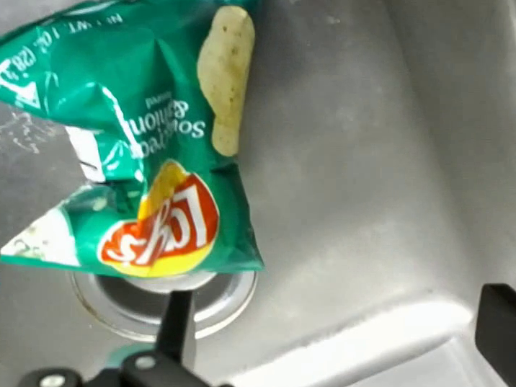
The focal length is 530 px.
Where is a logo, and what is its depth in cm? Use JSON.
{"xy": [156, 245], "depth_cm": 21.9}
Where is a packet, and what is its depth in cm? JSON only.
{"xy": [125, 67], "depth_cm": 18.1}
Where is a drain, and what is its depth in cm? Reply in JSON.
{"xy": [125, 301], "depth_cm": 35.5}
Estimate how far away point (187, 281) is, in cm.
36.0
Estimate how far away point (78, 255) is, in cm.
22.7
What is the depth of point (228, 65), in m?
0.213
